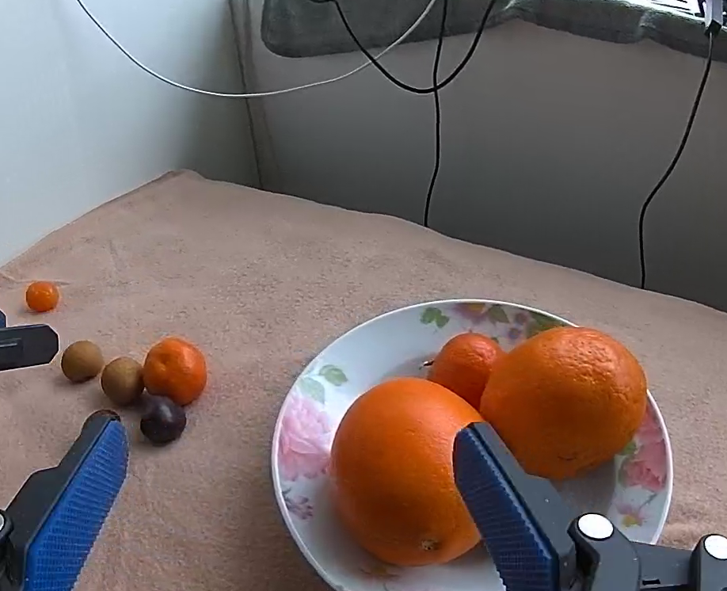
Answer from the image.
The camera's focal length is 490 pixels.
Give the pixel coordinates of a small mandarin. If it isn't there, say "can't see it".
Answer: 466,366
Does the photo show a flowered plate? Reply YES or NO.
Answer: YES
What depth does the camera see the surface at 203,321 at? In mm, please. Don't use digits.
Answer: three hundred twelve millimetres
